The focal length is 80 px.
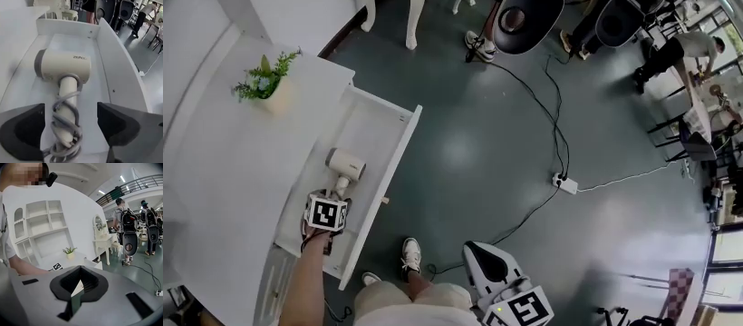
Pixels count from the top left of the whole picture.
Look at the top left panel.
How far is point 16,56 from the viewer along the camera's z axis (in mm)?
180

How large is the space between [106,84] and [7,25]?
33.8cm

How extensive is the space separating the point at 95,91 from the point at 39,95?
0.14 metres

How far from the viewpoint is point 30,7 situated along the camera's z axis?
0.629ft

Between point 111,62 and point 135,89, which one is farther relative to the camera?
point 111,62

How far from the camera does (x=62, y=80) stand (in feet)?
0.48

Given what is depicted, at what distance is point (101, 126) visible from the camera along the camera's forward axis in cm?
8.6

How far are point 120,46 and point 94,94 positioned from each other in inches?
5.30

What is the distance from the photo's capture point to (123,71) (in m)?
0.16

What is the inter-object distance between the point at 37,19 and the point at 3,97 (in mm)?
321

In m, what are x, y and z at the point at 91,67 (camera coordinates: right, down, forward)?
(0.034, -0.044, 0.244)

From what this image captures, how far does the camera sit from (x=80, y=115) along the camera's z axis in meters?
0.17

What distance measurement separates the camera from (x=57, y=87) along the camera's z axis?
0.616 feet

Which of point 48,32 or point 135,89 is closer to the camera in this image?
point 135,89

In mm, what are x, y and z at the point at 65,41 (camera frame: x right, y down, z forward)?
(-64, -165, 281)

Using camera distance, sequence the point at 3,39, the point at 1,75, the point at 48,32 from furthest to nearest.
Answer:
1. the point at 48,32
2. the point at 1,75
3. the point at 3,39

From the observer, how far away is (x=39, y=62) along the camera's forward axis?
130 millimetres

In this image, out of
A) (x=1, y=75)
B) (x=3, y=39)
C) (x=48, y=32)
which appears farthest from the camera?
(x=48, y=32)

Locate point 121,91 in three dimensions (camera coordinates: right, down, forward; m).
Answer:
(0.087, 0.022, 0.161)

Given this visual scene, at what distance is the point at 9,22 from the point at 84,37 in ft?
0.98

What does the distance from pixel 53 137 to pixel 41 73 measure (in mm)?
133

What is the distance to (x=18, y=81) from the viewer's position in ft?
0.59
